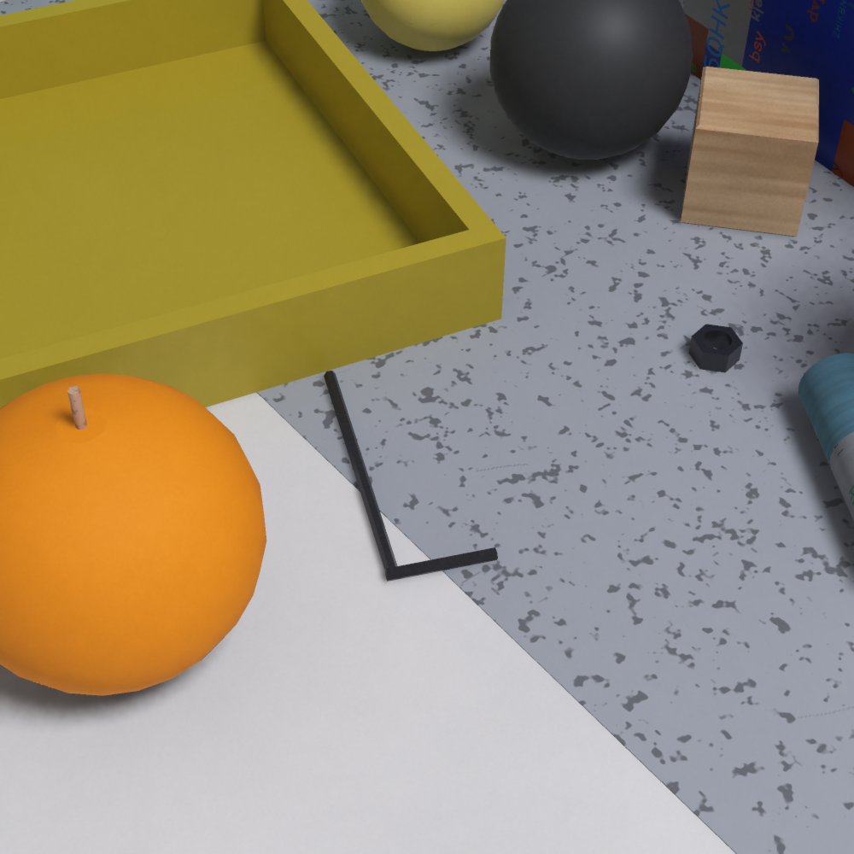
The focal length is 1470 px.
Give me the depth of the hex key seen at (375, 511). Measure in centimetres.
The z-distance from the camera to the hex key seen at (375, 511) is 37.9 cm.
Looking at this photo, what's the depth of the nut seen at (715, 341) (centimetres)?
The depth of the nut seen at (715, 341) is 42.9 cm.
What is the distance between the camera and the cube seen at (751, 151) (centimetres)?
Along the camera's viewing axis, the cube seen at (751, 151) is 45.1 cm out.
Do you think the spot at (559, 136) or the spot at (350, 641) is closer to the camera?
For the spot at (559, 136) versus the spot at (350, 641), closer to the camera is the spot at (350, 641).
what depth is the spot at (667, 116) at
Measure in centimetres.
The spot at (667, 116) appears at a camera distance of 47.7 cm.
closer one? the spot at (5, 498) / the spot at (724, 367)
Of the spot at (5, 498) and the spot at (724, 367), the lower depth value goes to the spot at (5, 498).
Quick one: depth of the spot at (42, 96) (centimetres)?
Measured from the camera, the spot at (42, 96) is 52.1 cm away.
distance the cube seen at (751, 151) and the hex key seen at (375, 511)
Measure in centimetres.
The hex key seen at (375, 511) lies at a distance from the cube seen at (751, 151) of about 17.2 cm.
